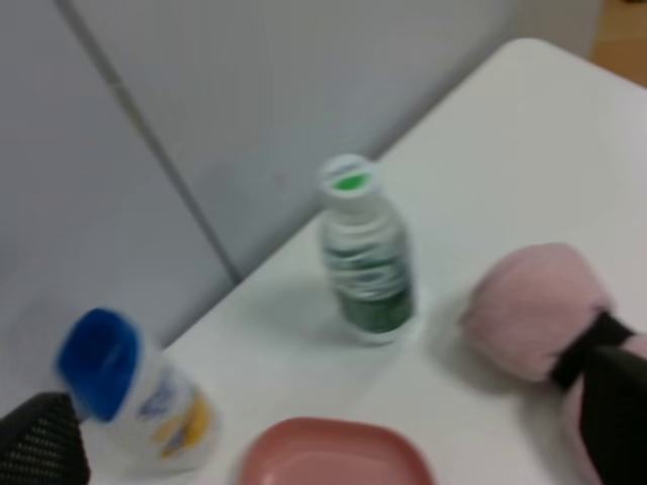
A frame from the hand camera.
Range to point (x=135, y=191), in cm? 47.1
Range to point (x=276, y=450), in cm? 49.0
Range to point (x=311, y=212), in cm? 65.9
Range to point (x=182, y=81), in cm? 44.9
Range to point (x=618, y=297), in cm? 51.5
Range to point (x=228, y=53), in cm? 46.5
